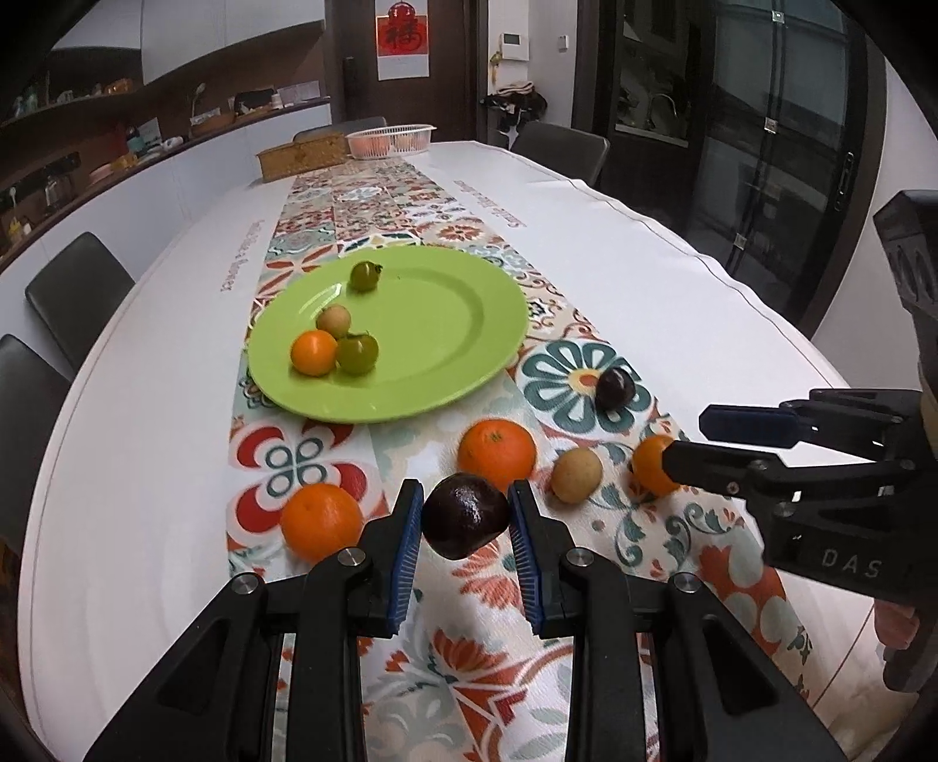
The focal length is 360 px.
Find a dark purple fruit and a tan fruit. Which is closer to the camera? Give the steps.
Dark purple fruit: at (465, 516), depth ≈ 10.6 cm
Tan fruit: at (576, 473), depth ≈ 16.8 cm
Comparison: 10.6 < 16.8
Answer: dark purple fruit
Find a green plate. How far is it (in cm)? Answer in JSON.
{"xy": [446, 346], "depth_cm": 25.7}
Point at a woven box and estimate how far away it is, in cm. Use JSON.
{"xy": [302, 157], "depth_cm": 76.6}
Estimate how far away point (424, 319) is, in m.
0.279
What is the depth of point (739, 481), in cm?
9.5
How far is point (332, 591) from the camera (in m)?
0.063
